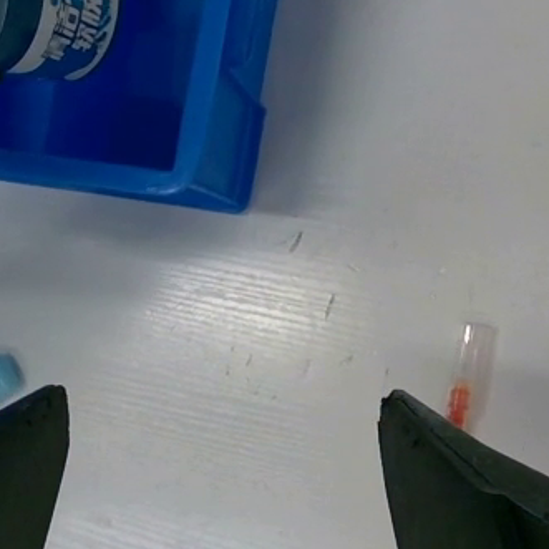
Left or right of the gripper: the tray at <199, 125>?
Left.
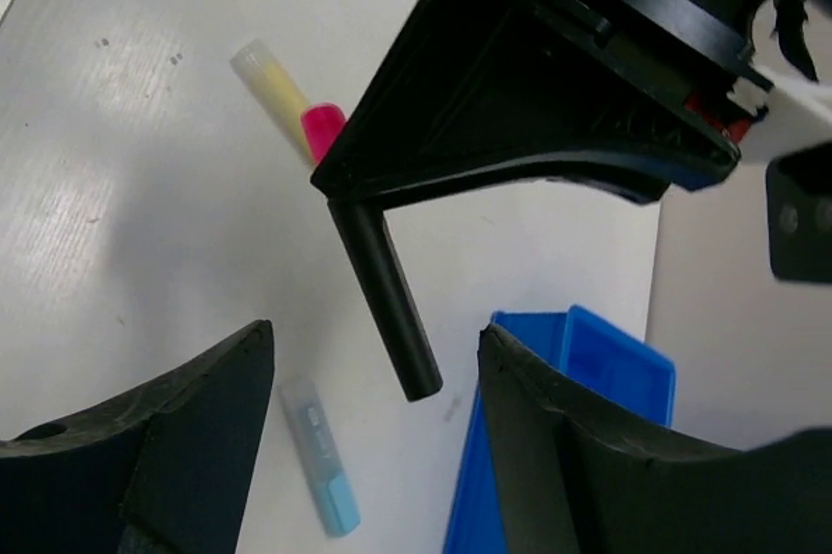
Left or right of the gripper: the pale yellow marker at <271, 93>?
Left.
